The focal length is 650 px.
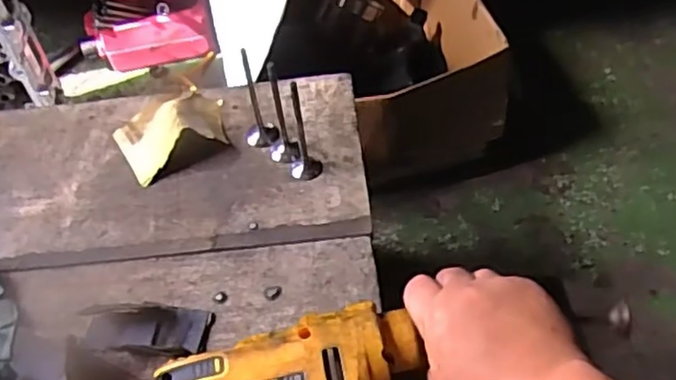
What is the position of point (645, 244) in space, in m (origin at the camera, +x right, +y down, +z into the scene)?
(0.413, 0.073, 0.883)

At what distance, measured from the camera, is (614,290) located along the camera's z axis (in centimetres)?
83.9

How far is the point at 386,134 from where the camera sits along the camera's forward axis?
2.668 ft

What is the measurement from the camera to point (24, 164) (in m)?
0.616

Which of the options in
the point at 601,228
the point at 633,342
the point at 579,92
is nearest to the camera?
the point at 633,342

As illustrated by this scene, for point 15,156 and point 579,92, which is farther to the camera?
point 579,92

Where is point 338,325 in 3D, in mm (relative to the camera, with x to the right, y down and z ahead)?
(0, 90, 434)

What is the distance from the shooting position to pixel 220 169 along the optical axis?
60.0cm

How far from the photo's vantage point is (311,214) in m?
0.571

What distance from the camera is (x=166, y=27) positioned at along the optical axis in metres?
1.065

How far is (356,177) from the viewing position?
58.9 cm

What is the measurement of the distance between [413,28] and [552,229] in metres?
0.369

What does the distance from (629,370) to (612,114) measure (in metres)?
0.408

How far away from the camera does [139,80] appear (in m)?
1.113

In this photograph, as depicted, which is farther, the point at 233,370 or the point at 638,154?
the point at 638,154

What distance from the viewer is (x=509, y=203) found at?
3.052 feet

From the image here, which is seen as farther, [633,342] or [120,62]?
[120,62]

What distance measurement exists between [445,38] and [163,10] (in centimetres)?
44.1

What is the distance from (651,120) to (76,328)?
87.0 cm

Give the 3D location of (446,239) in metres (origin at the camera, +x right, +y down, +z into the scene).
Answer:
(0.148, 0.068, 0.895)

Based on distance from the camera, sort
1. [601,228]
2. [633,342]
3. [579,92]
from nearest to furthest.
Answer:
1. [633,342]
2. [601,228]
3. [579,92]

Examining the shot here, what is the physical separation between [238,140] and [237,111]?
4.0 centimetres

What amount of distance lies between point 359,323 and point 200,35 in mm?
770
